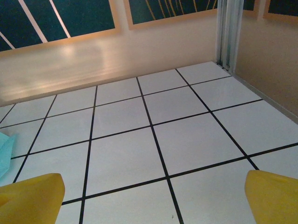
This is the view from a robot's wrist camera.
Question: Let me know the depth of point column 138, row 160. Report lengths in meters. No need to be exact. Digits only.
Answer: 0.25

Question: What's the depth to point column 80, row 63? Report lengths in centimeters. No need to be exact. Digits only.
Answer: 45

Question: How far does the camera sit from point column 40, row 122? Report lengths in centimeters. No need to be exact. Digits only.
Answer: 36

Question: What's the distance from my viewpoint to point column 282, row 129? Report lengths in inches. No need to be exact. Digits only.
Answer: 10

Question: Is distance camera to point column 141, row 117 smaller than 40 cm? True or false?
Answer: true

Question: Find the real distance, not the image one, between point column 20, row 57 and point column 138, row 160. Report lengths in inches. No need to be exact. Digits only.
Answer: 15

